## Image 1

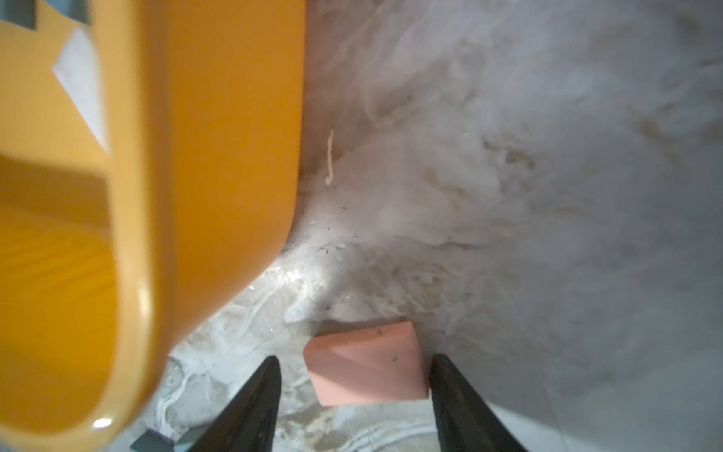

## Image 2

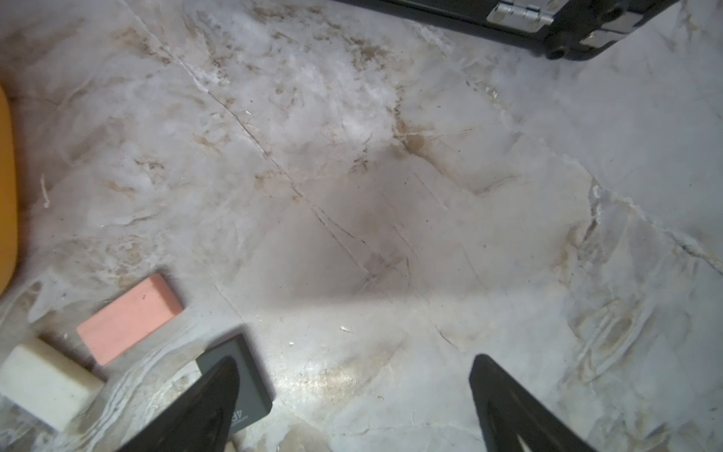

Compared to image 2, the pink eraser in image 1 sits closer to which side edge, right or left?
right

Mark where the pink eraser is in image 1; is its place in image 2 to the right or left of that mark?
left

